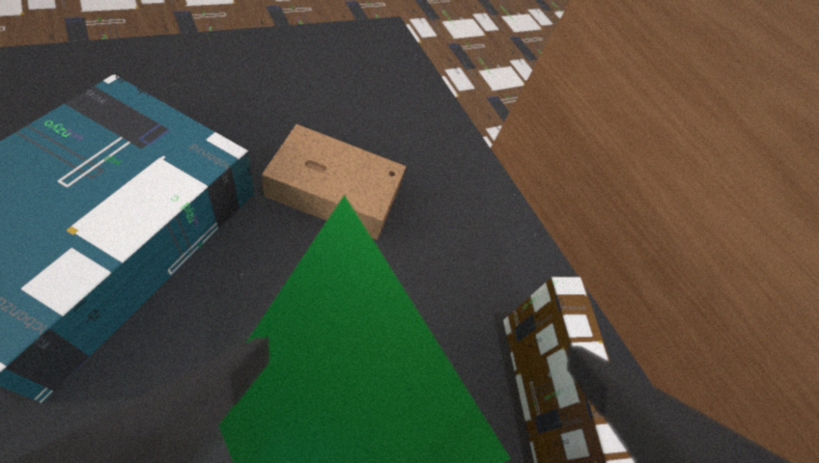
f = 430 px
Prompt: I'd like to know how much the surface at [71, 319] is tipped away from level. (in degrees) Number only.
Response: 90

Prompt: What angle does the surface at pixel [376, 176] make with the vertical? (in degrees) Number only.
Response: 90

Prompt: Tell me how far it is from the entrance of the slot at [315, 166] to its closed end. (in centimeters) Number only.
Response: 0.5

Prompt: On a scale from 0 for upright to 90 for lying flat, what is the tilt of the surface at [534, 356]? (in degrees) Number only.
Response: 0

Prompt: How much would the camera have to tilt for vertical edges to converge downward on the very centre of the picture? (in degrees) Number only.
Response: 34

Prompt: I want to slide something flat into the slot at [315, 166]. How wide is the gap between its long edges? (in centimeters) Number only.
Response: 0.9

